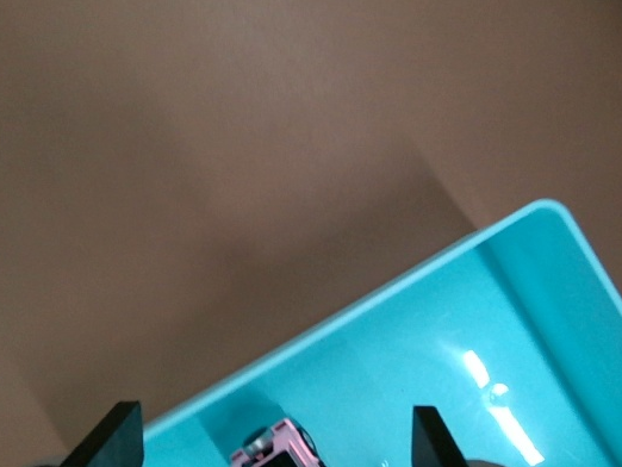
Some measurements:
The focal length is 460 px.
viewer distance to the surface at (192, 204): 33.9 cm.
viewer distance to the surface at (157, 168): 34.1 cm.
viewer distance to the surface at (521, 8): 34.7 cm.
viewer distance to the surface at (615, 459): 32.3 cm.
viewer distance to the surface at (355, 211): 33.9 cm.
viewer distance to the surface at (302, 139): 34.2 cm.
